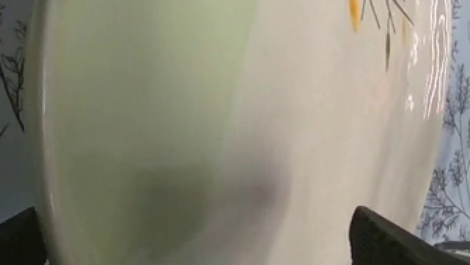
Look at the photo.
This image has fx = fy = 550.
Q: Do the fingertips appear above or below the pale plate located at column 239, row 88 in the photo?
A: below
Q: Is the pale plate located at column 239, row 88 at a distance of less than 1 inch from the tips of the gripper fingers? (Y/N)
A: N
